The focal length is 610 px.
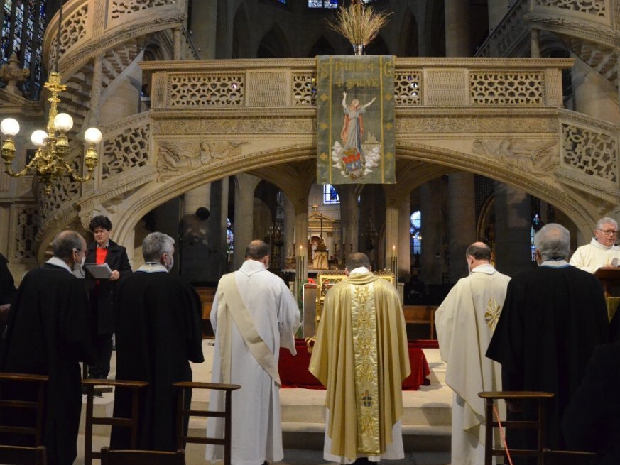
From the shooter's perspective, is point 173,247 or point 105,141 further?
point 105,141

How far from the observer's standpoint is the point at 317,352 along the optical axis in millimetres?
4900

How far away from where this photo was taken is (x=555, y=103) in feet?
31.2

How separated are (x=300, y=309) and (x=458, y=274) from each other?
5.54 metres

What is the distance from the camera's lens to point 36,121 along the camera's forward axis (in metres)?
11.2

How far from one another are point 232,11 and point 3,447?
2055 centimetres

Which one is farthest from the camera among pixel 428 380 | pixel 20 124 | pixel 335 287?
pixel 20 124

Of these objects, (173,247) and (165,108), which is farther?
(165,108)

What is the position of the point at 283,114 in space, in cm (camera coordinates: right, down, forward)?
(-42, -188, 973)

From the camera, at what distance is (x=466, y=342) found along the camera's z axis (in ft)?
15.8

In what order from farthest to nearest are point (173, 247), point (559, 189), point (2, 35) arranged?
point (2, 35), point (559, 189), point (173, 247)

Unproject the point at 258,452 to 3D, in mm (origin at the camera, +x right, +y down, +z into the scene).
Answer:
(-387, 1643, 4580)

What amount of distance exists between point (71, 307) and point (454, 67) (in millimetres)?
7641

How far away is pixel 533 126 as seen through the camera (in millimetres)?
9440

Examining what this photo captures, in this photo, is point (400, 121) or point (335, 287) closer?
point (335, 287)

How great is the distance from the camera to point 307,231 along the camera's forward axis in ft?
48.1

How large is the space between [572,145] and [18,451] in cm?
920

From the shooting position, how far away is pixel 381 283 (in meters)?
4.98

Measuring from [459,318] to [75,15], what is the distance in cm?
828

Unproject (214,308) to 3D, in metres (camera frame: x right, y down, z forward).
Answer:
(-0.76, 0.61, 4.90)

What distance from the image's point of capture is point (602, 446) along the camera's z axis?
6.45 ft

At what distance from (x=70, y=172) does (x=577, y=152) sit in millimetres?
7358

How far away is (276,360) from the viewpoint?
15.6 ft
